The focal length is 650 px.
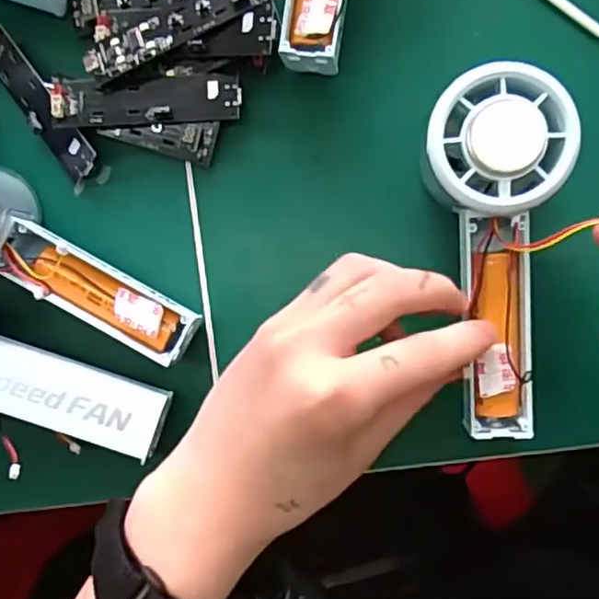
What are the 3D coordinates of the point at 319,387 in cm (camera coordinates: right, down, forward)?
(0.7, 3.1, 22.6)

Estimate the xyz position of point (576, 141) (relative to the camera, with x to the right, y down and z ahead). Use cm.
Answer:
(10.7, -6.1, 25.1)

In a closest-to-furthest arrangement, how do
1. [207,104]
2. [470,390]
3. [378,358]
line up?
[378,358], [470,390], [207,104]

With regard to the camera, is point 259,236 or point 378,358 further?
point 259,236

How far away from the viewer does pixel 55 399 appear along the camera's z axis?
0.978 ft

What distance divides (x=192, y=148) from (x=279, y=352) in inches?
5.25

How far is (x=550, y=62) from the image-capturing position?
31.2 centimetres

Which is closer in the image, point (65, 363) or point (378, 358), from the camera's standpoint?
point (378, 358)

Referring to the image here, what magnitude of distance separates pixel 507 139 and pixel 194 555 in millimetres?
203

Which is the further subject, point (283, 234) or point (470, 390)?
point (283, 234)

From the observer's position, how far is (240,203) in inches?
12.67

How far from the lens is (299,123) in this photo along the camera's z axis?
1.051 ft

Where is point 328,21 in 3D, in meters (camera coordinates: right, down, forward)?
(0.013, -0.126, 0.292)

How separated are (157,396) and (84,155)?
0.126 metres

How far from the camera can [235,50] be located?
30.7 cm

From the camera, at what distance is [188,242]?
32.6 cm

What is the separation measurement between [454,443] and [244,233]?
0.457 feet

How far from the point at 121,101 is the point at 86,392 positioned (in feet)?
0.465

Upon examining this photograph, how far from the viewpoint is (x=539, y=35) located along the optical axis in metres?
0.311

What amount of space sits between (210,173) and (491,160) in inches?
5.54

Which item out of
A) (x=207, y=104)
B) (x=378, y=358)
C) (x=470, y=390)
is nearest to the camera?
(x=378, y=358)

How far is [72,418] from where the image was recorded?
0.976ft

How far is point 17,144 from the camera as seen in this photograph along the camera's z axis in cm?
33.9
